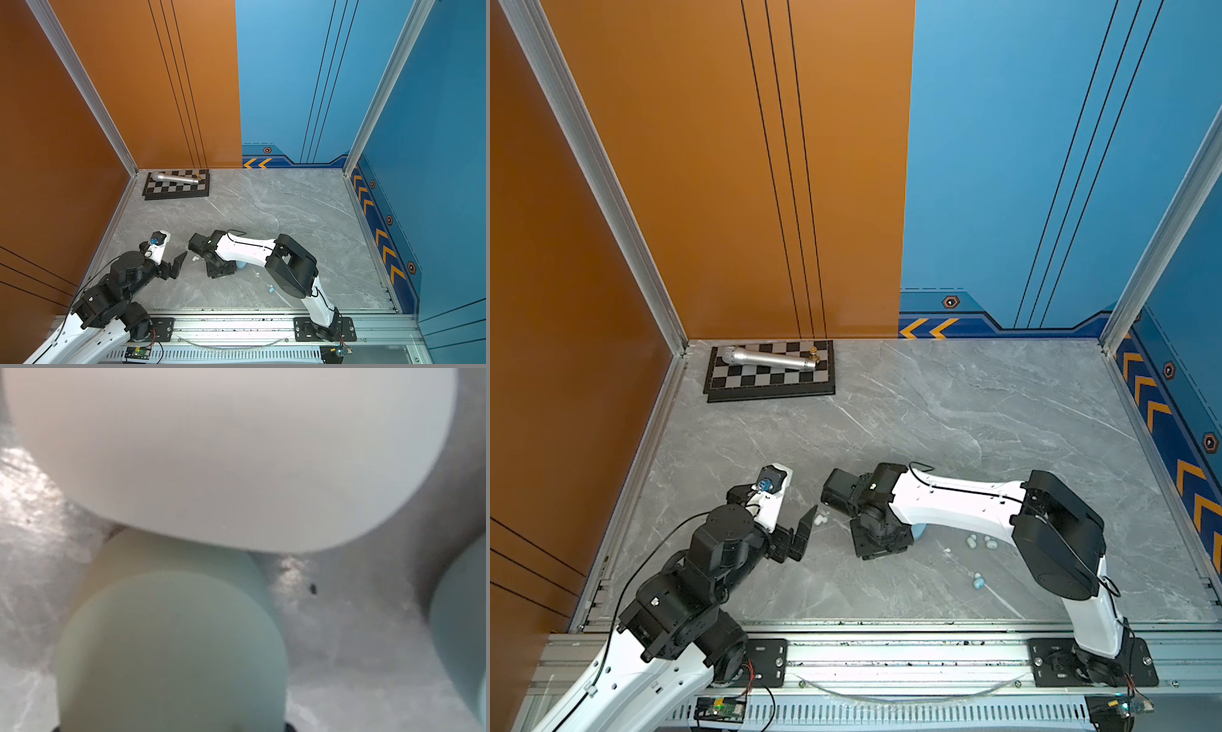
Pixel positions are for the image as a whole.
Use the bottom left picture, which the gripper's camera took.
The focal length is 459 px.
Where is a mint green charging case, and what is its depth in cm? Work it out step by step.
Pixel: (169, 656)
Endpoints: (56, 666), (285, 712)
Apparent size = √((285 - 56)² + (712 - 666)²) = 234 px
Actual size ≈ 4.1 cm
Depth = focal length · actual size / apparent size = 459 · 4.1 / 234 = 8.0 cm
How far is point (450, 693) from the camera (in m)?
0.111
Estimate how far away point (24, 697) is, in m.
0.112
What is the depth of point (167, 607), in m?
0.073
